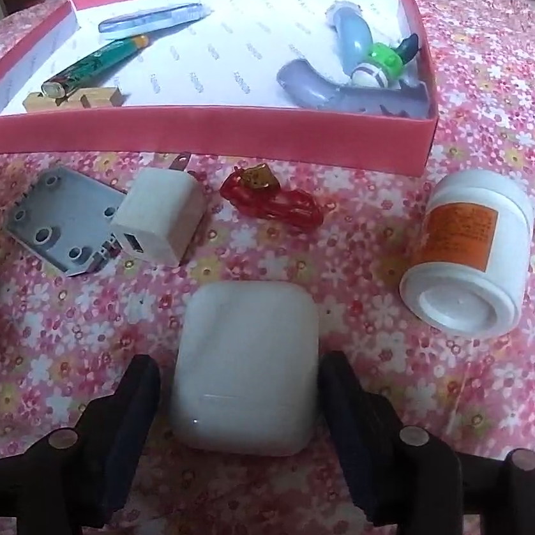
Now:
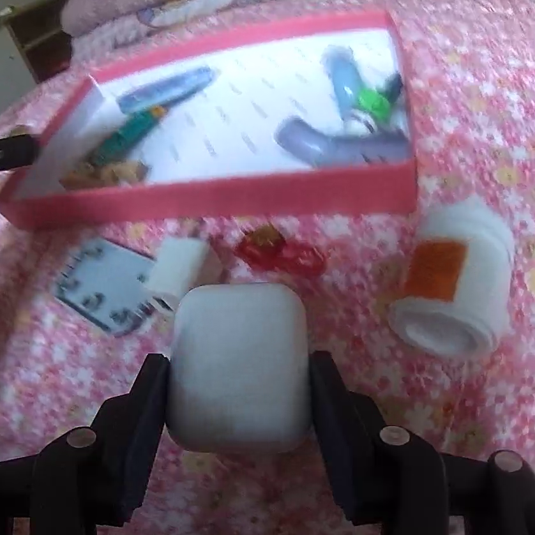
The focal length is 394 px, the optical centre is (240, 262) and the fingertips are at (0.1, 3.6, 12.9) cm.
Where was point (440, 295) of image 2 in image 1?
[473, 263]
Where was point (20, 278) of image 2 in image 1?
out of view
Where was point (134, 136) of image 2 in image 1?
[112, 62]
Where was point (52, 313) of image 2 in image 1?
out of view
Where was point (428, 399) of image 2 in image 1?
[432, 376]
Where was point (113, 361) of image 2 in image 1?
[68, 306]
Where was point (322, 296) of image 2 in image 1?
[318, 253]
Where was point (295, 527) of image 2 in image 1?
[283, 514]
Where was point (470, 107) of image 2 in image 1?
[478, 86]
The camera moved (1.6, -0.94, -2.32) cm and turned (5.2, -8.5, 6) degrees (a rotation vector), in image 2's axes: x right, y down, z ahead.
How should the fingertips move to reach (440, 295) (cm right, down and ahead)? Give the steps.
Match in image 1: (473, 263)
Lens distortion: too large to triangulate
Depth ≈ 10.7 cm
Right of the camera ≈ 6.0 cm
Down from the camera ≈ 1.0 cm
From the fingertips = (right, down, depth) - fingertips = (6.0, 1.0, 10.7) - (0.1, 3.6, 12.9) = (5.9, -2.6, -2.2) cm
Between the fingers? no
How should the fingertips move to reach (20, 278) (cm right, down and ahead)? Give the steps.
Match in image 1: out of view, so can't triangulate
Depth ≈ 24.0 cm
Right of the camera ≈ -15.1 cm
Down from the camera ≈ 1.1 cm
From the fingertips = (right, down, depth) - fingertips = (-15.1, 1.1, 24.0) - (0.1, 3.6, 12.9) = (-15.2, -2.5, 11.1) cm
Between the fingers? no
